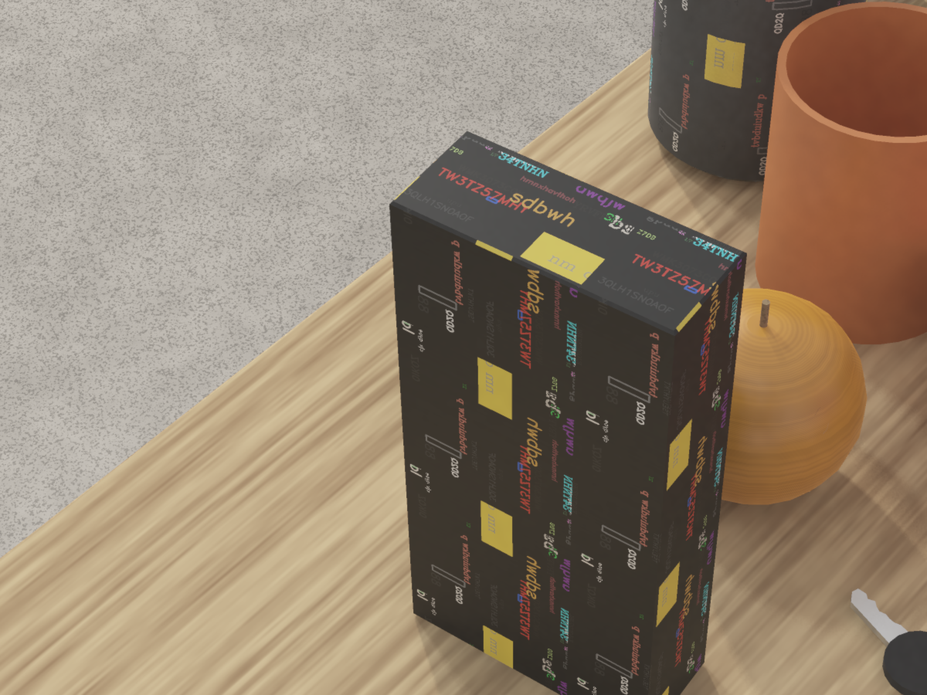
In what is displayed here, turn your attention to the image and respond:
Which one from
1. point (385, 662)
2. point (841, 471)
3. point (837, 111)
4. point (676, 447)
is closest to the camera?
point (676, 447)

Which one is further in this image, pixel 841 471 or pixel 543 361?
pixel 841 471

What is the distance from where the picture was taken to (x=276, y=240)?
210.9cm

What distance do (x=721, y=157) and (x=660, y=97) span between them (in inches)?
1.31

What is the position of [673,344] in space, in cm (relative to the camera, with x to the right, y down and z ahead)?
(5.1, -0.1, 52.4)

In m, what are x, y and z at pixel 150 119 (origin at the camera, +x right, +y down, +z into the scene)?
(-0.328, -0.239, 2.242)

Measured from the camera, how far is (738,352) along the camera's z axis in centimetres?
67.2

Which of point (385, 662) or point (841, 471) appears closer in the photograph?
point (385, 662)

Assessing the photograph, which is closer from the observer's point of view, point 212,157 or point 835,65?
point 835,65

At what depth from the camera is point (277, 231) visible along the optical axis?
211.8cm

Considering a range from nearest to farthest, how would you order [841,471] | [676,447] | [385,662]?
[676,447] < [385,662] < [841,471]

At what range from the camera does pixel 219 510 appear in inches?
28.15

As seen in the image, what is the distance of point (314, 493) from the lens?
720 mm

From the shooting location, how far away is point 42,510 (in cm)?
187.4

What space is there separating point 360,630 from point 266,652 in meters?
0.030

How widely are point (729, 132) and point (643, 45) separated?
1.534m

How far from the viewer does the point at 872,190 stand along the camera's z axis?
2.334ft

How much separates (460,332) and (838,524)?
19.2 centimetres

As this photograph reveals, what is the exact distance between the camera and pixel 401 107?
224.8 cm

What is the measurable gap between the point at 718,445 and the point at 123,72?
1.795 meters

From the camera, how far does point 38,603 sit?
68.9cm

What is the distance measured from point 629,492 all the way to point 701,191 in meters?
0.272

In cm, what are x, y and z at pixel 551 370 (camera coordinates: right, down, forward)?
(2.3, 0.6, 56.0)
